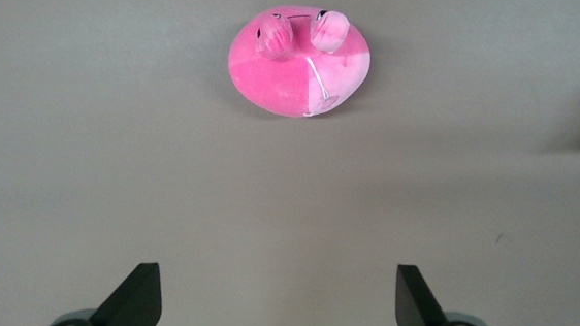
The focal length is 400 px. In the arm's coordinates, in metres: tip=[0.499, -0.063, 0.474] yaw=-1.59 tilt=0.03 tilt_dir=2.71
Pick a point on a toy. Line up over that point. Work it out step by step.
Toy: at (298, 58)
Where the gripper would land: (300, 142)
Error right in the picture ~ 0.003 m
Error up in the picture ~ 0.120 m
Picture right, in the arm's axes = (cos(yaw), sin(yaw)) = (cos(-1.59), sin(-1.59)) = (-0.019, -1.000)
Picture up, in the arm's axes = (-sin(yaw), cos(yaw)) = (1.000, -0.019)
Move = error right * picture right + error up * picture up = 0.003 * (-0.019, -1.000) + 0.120 * (1.000, -0.019) = (0.120, -0.005) m
New position = tip + move = (0.499, -0.063) + (0.120, -0.005) = (0.619, -0.068) m
Length of the move = sqrt(0.120**2 + (-0.005)**2) = 0.120 m
Lined up to begin with (within 0.02 m)? 0.120 >= 0.02, so no
